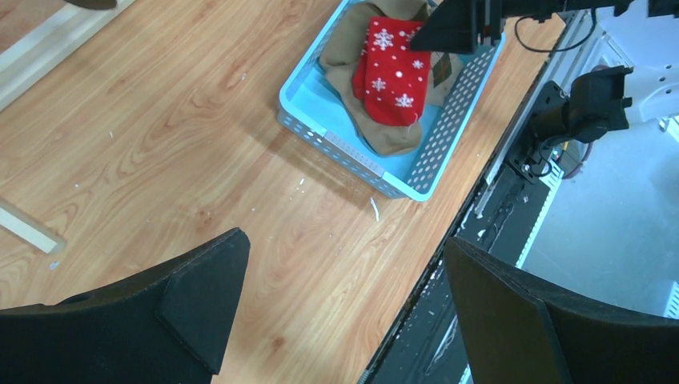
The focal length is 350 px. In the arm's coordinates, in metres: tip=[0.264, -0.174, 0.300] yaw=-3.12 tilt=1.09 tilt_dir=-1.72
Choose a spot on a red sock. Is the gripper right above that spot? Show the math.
Red sock: pixel (397, 66)
Where the gripper would land: (270, 252)
Gap right in the picture ≈ 0.129 m
Gap up in the picture ≈ 0.227 m
Picture right, in the arm's axes = (cos(yaw), sin(yaw)) = (cos(-3.12), sin(-3.12)) = (-1.000, -0.022)
Picture up, in the arm's axes = (-sin(yaw), cos(yaw)) = (0.022, -1.000)
Move = gap right × picture right + gap up × picture up = 0.129 × (-1.000, -0.022) + 0.227 × (0.022, -1.000) = (-0.124, -0.230) m
Target = tip + move = (0.264, -0.174) + (-0.124, -0.230) = (0.140, -0.404) m
Length of the move = √((-0.124)² + (-0.230)²) = 0.261 m
Lined up (within 0.02 m)? 0.261 ≥ 0.02, so no
